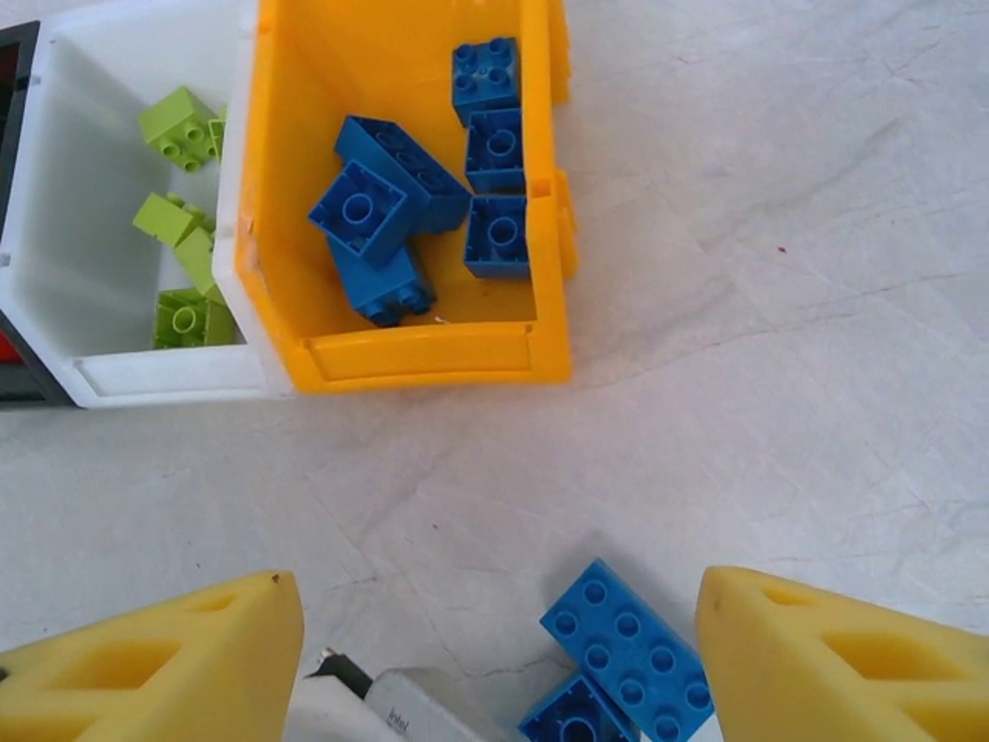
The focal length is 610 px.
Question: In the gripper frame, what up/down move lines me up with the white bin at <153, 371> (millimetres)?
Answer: For the arm to point straight at the white bin at <153, 371>, its up/down shift in the gripper's frame is 46 mm down.

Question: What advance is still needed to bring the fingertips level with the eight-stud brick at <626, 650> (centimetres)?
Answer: That'd be 8.6 cm.

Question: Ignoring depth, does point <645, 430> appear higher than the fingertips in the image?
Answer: Yep.

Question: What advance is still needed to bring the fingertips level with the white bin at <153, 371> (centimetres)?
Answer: That'd be 17.4 cm.

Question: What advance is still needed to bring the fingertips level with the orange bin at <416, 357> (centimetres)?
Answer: That'd be 15.0 cm.

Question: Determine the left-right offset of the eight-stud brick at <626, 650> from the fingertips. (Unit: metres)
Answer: Looks like 0.049 m to the right.

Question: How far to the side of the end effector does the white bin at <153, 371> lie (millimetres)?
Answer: I'd say 151 mm to the left.

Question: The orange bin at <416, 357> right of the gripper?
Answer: nope

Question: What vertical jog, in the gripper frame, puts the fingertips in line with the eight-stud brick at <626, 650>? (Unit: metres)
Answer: Shift 0.116 m down.

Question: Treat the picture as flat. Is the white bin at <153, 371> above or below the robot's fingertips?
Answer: The white bin at <153, 371> appears above the robot's fingertips in the picture.

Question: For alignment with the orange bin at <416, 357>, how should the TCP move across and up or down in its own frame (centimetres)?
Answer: It's 3.0 cm to the left and 2.8 cm down in the gripper's frame.

